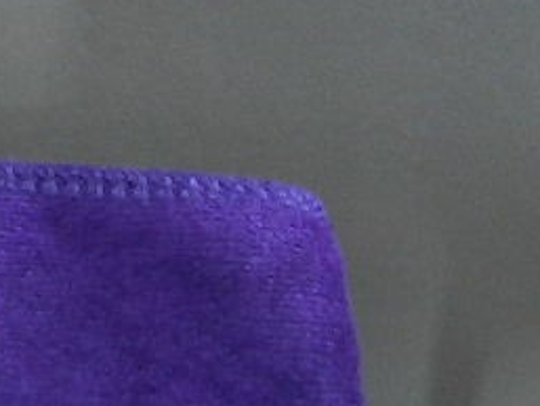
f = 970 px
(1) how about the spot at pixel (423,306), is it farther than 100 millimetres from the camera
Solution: Yes
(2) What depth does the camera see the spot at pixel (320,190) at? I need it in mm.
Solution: 195 millimetres from the camera.
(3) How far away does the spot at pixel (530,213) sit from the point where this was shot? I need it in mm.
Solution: Depth: 196 millimetres.
